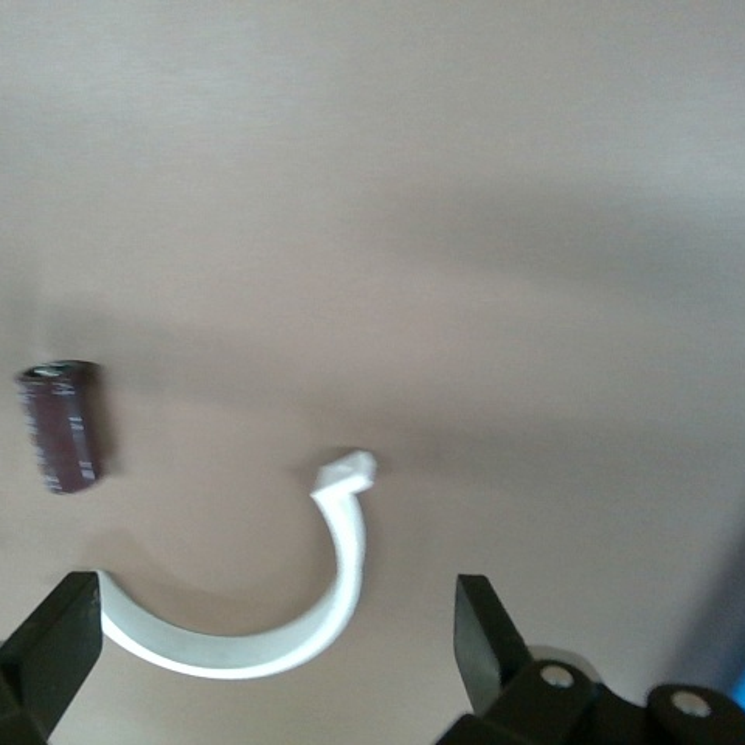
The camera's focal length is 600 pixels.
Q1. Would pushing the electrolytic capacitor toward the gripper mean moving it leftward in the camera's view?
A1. no

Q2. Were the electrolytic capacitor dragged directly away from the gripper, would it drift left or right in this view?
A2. left

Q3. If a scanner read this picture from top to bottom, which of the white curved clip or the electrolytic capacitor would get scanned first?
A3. the electrolytic capacitor

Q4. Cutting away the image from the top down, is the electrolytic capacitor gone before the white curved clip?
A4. yes

